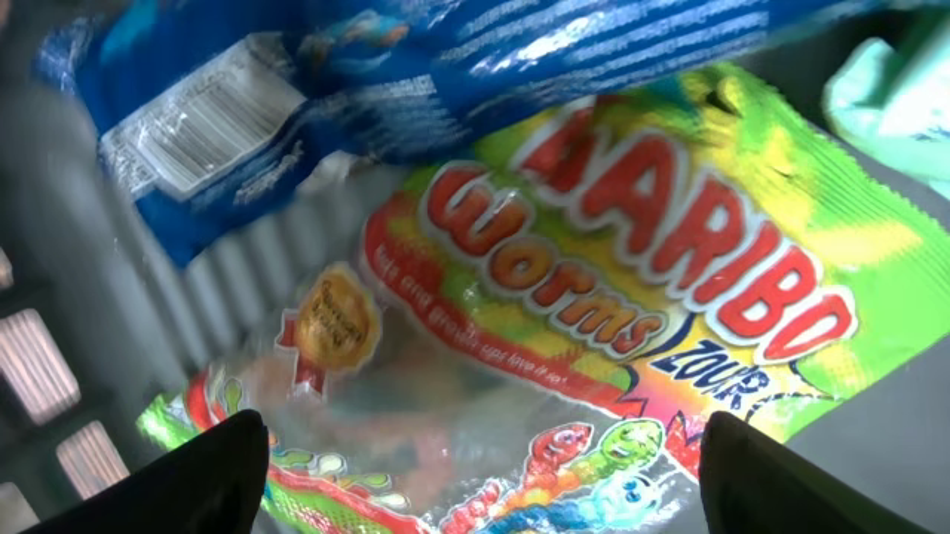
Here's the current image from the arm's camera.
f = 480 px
how much to nudge the hand left or right for the crinkled blue packet at (232, 88)
Use a full sentence.
I need to move sideways to line up with the crinkled blue packet at (232, 88), and the move is 4.5 centimeters to the left.
Depth to the crinkled blue packet at (232, 88), please. Use a full sentence.
The crinkled blue packet at (232, 88) sits 8.9 centimeters from the camera.
Which vertical way does the arm shift, in its camera's picture, to aim straight at the crinkled blue packet at (232, 88)? Use a full sentence.
Going by the hand-eye camera, the hand must shift toward the crinkled blue packet at (232, 88) up.
